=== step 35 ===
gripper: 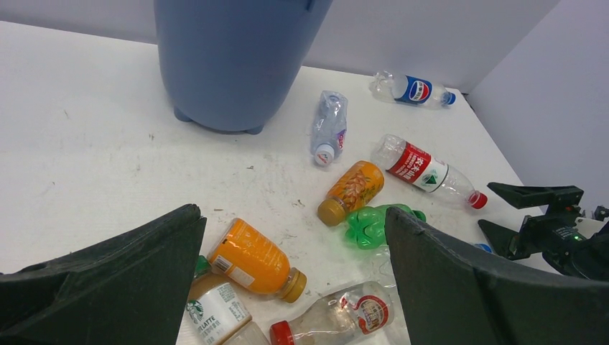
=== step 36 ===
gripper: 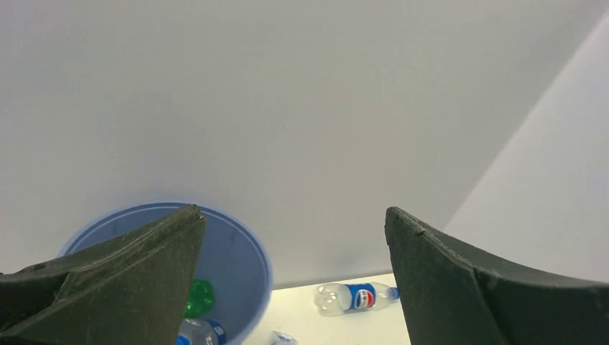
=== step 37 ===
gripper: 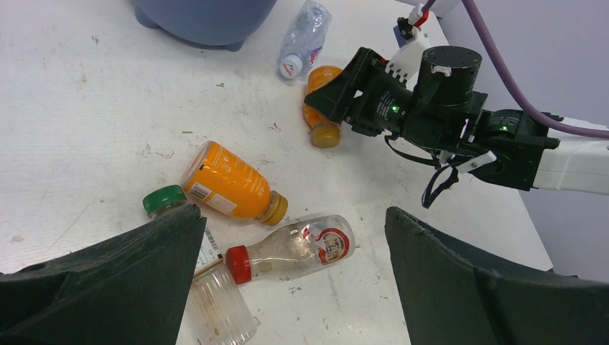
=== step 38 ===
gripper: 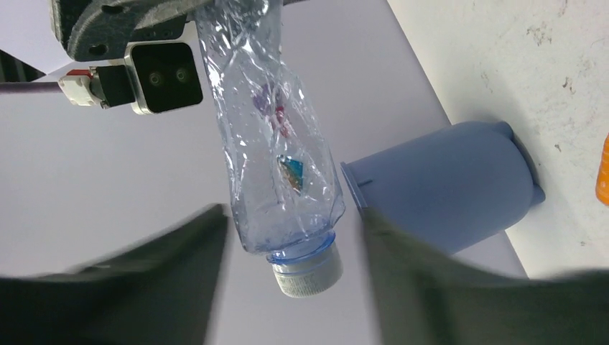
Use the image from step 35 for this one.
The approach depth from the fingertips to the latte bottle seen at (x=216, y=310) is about 1.2 centimeters.
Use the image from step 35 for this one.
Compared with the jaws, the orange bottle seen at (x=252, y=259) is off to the left.
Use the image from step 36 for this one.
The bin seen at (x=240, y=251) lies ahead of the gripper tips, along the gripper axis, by 12.5 centimeters.
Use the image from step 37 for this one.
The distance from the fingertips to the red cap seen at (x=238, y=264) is 19.6 centimeters.
